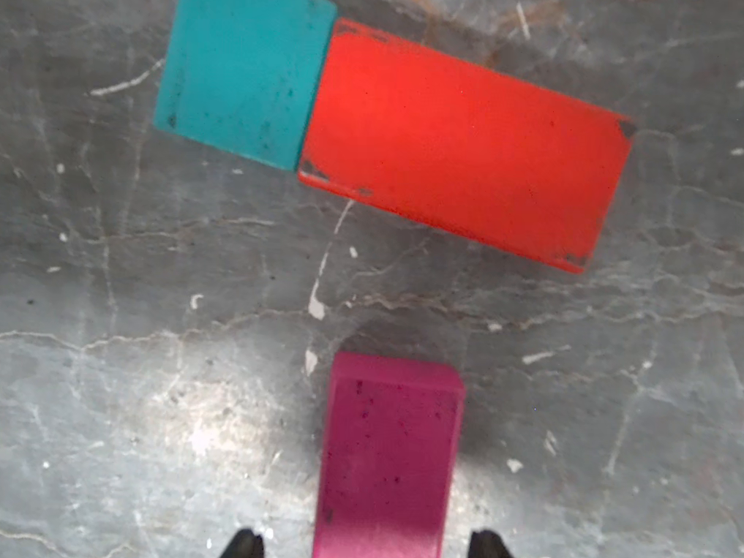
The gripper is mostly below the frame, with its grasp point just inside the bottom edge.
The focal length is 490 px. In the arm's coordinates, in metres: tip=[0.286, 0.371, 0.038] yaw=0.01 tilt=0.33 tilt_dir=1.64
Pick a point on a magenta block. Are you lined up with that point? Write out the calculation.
Magenta block: pixel (386, 493)
Spot straight below the gripper: (375, 522)
Offset right in the picture ≈ 0.002 m
Offset up in the picture ≈ 0.006 m
Picture right, in the arm's axes = (cos(yaw), sin(yaw)) = (cos(0.01), sin(0.01)) = (1.000, 0.010)
Picture up, in the arm's axes = (-sin(yaw), cos(yaw)) = (-0.010, 1.000)
Move = offset right × picture right + offset up × picture up = 0.002 × (1.000, 0.010) + 0.006 × (-0.010, 1.000) = (0.002, 0.006) m
Target = tip + move = (0.286, 0.371) + (0.002, 0.006) = (0.288, 0.377) m
Length of the move = √(0.002² + 0.006²) = 0.006 m
Lined up (within 0.02 m)? 0.006 < 0.02, so yes
